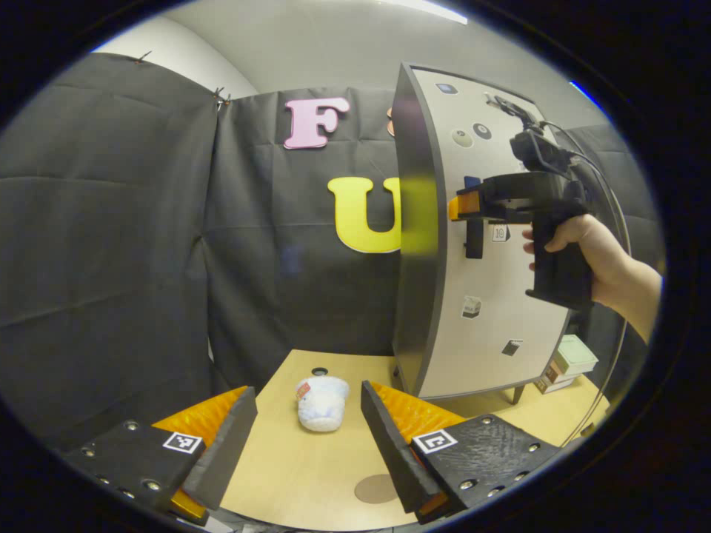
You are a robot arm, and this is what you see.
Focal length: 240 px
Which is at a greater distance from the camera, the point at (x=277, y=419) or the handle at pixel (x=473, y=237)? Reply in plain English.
Seen from the camera, of the point at (x=277, y=419) and the handle at pixel (x=473, y=237) the further one is the point at (x=277, y=419).

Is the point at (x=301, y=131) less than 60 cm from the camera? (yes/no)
no

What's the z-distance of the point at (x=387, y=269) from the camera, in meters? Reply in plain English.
From the lens, the point at (x=387, y=269) is about 0.86 m away.

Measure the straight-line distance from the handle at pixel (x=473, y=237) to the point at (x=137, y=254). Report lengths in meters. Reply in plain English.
The actual distance between the handle at pixel (x=473, y=237) and the point at (x=137, y=254) is close to 0.89 m.

